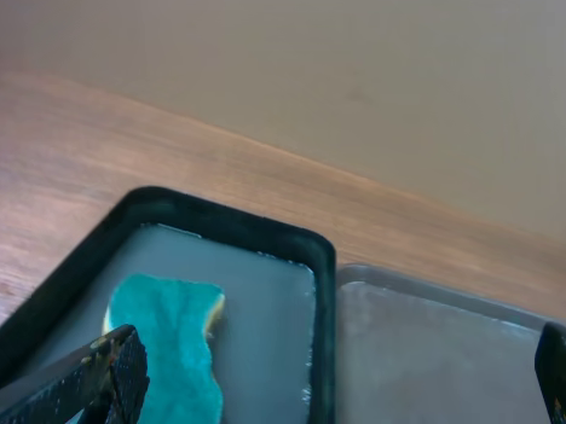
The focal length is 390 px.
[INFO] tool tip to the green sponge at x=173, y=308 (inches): 7.9
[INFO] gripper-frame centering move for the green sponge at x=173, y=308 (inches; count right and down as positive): (-4.4, 4.0)
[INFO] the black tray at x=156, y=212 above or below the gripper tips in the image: above
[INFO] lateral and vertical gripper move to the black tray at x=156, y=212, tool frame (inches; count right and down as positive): (-6.6, 3.5)
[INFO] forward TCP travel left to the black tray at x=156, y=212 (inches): 9.7
